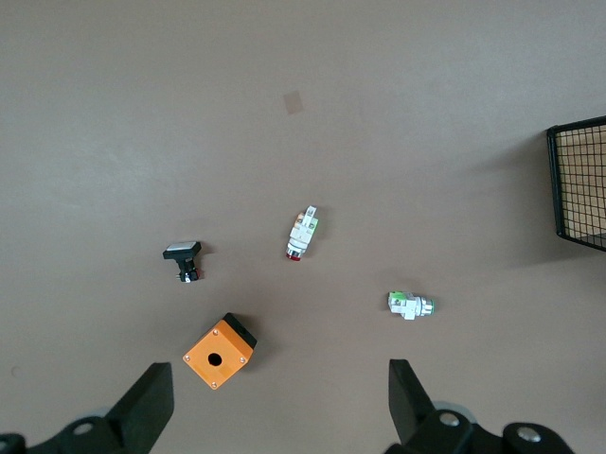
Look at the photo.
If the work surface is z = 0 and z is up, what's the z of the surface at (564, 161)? Approximately 0.016 metres
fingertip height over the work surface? Approximately 0.406 metres
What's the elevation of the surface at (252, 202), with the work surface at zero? Approximately 0.000 metres
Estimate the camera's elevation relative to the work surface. Approximately 0.554 metres
